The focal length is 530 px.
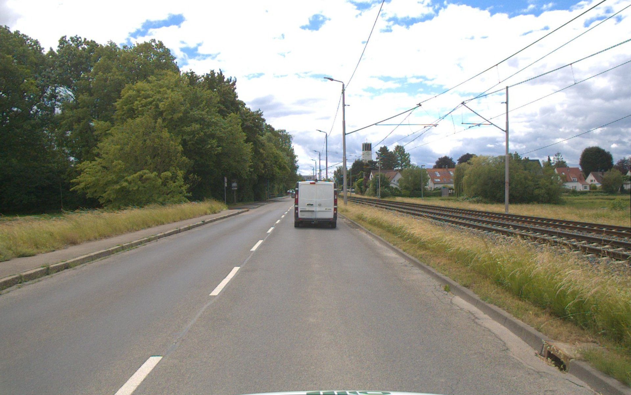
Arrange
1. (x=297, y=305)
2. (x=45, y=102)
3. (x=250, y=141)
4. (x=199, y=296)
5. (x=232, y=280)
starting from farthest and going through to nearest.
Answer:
(x=45, y=102)
(x=250, y=141)
(x=232, y=280)
(x=199, y=296)
(x=297, y=305)

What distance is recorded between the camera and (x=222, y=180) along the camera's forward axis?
210 ft

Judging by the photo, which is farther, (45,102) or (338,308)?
(45,102)

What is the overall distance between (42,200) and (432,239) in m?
63.1

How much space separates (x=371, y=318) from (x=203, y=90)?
5253 centimetres

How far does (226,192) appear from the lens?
64643 mm

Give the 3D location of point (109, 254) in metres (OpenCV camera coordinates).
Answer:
(-5.40, 1.47, 13.57)

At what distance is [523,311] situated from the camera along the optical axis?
634 centimetres

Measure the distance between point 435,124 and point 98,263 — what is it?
2901 cm

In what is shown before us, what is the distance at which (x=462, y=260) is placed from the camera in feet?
32.5

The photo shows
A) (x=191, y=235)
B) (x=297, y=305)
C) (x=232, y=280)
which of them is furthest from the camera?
(x=191, y=235)

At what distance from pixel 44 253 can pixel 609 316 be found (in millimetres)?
12749

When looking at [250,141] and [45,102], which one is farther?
[45,102]

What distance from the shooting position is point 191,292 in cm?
819

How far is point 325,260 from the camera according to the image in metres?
12.0

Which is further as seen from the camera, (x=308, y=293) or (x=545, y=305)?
(x=308, y=293)

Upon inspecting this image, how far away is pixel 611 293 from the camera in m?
4.98

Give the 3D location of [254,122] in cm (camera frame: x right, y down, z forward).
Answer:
(-802, -826, 6408)

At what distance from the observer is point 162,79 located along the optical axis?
2337 inches

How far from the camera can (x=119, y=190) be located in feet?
139

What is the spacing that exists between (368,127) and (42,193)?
46.6 metres

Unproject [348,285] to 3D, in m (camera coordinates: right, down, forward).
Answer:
(0.46, 1.44, 8.84)

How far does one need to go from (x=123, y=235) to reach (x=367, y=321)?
48.5 ft
